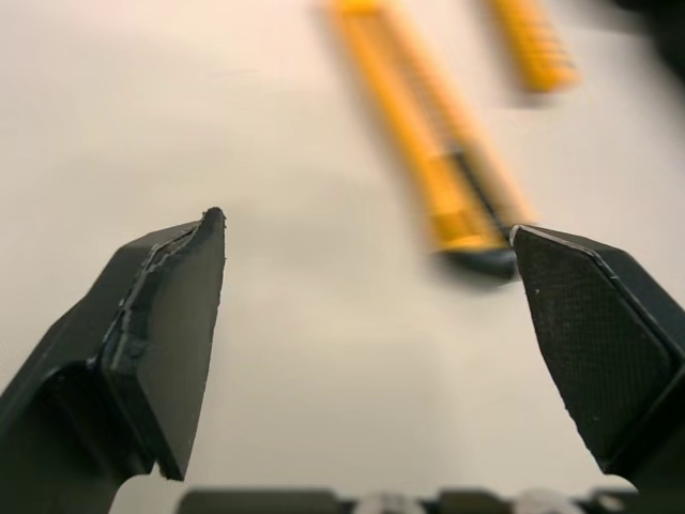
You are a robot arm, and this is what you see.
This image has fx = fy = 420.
Query: Determine whether pixel [454, 265] is positioned farther from the camera than pixel [361, 56].
Result: no
Query: Based on this photo, what's the distance between the knife @ [445, 170] and pixel [572, 376] (metres)? No need to be exact. Tell me briefly.
Result: My estimate is 0.10 metres.
Query: Estimate the distance from the camera to the knife @ [445, 170]. Use metres. No need to be exact. Tell me briefly.
Result: Its depth is about 0.16 metres.
Query: Of pixel [105, 396] and pixel [443, 117], which sits deeper in the scene? Tell me briefly.
Result: I think pixel [443, 117].
Query: which one closer to camera, pixel [471, 213] or pixel [572, 376]? Tell me briefly.
Result: Pixel [572, 376] is closer to the camera.
Query: Depth estimate for pixel [340, 16], please. Use metres. No need to be exact. Tell me briefly.
Result: The camera is 0.19 metres from pixel [340, 16].
Query: Taking depth into account, what's the distance between pixel [340, 16] and pixel [361, 56] (metres)? No need to be exact. Tell me briefly.
Result: Approximately 0.03 metres.
